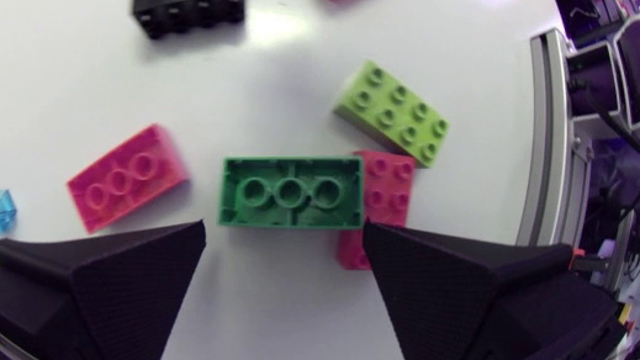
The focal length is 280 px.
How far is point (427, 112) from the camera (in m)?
0.14
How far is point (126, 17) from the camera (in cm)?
14.8
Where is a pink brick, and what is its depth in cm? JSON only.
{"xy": [128, 176], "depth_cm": 12.4}
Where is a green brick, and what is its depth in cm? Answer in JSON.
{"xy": [291, 192], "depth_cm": 12.0}
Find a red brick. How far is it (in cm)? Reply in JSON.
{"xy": [390, 189], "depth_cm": 13.6}
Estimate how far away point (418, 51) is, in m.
0.16
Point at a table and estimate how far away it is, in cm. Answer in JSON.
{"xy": [49, 67], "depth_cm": 14.1}
